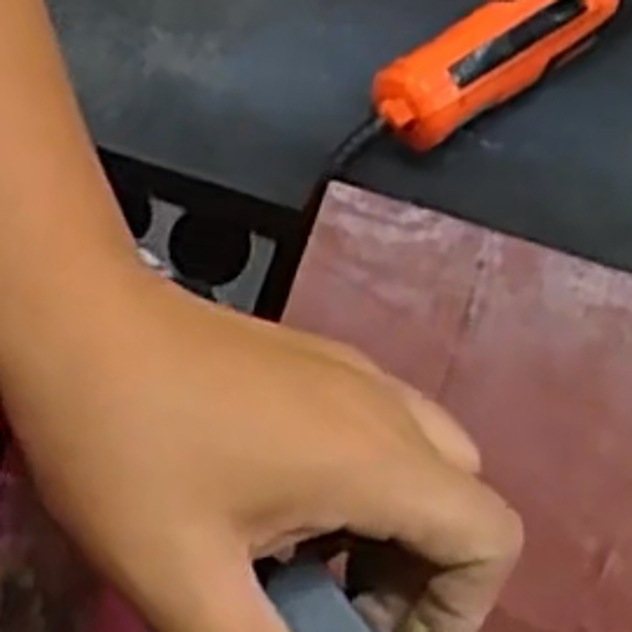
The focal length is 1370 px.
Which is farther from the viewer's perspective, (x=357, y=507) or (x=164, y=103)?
(x=164, y=103)

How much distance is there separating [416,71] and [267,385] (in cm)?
28.1

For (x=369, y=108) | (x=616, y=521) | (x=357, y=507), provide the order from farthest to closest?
(x=369, y=108), (x=616, y=521), (x=357, y=507)

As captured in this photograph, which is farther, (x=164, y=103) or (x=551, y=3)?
(x=164, y=103)

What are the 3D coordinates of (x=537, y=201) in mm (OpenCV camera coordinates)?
(100, -52, 618)

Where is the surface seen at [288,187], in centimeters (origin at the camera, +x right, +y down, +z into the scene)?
(-1.3, -5.8, 61.7)

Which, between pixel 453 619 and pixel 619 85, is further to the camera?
pixel 619 85

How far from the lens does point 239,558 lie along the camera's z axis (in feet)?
1.060

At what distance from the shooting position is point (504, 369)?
559mm

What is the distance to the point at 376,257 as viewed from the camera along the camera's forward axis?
567mm

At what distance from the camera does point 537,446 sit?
0.555 meters

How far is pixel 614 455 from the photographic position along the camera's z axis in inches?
21.70

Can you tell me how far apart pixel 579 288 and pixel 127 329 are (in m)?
0.273

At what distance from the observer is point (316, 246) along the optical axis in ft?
1.874

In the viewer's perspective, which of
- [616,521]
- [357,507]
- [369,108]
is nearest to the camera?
[357,507]

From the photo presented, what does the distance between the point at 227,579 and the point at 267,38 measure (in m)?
0.371

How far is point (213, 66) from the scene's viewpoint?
642 mm

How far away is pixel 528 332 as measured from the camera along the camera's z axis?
0.559 m

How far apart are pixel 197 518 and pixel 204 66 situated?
1.185 feet

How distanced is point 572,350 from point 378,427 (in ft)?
0.789

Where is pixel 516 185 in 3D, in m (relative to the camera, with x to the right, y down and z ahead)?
(0.091, -0.059, 0.621)

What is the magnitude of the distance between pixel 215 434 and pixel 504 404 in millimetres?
254

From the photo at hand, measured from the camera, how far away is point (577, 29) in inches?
22.87
